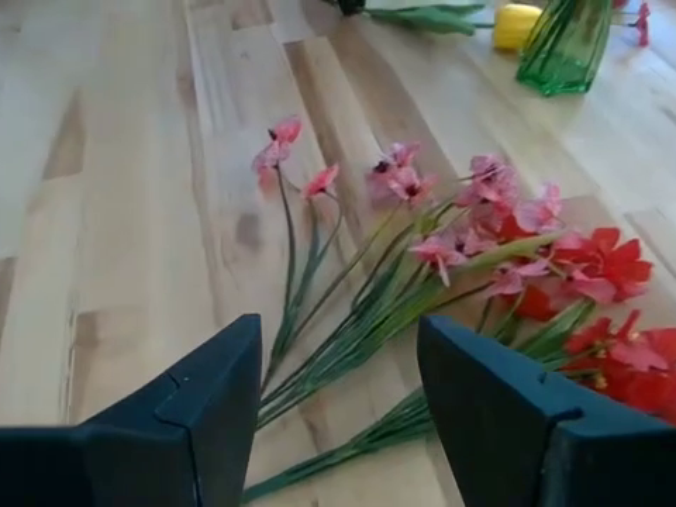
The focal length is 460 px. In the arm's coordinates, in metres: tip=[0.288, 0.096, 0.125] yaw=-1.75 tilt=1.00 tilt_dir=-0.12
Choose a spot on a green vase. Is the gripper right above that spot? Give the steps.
Green vase: pixel (568, 40)
Where the gripper would land: (351, 463)
Error right in the image ≈ 0.186 m
Error up in the image ≈ 0.295 m
Image right, in the arm's axes = (cos(yaw), sin(yaw)) = (cos(-1.75), sin(-1.75)) = (-0.178, -0.984)
Image up, in the arm's axes = (-sin(yaw), cos(yaw)) = (0.984, -0.178)
Move = error right × image right + error up × image up = 0.186 × (-0.178, -0.984) + 0.295 × (0.984, -0.178) = (0.257, -0.236) m
Goal = tip + move = (0.288, 0.096) + (0.257, -0.236) = (0.545, -0.140) m
Length of the move = √(0.257² + (-0.236)²) = 0.349 m
Lined up (within 0.02 m)? 0.349 ≥ 0.02, so no
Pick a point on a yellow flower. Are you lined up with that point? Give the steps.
Yellow flower: pixel (521, 23)
Where the gripper would land: (351, 463)
Error right in the image ≈ 0.168 m
Error up in the image ≈ 0.345 m
Image right, in the arm's axes = (cos(yaw), sin(yaw)) = (cos(-1.75), sin(-1.75)) = (-0.178, -0.984)
Image up, in the arm's axes = (-sin(yaw), cos(yaw)) = (0.984, -0.178)
Move = error right × image right + error up × image up = 0.168 × (-0.178, -0.984) + 0.345 × (0.984, -0.178) = (0.310, -0.227) m
Goal = tip + move = (0.288, 0.096) + (0.310, -0.227) = (0.598, -0.131) m
Length of the move = √(0.310² + (-0.227)²) = 0.384 m
Lined up (within 0.02 m)? 0.384 ≥ 0.02, so no
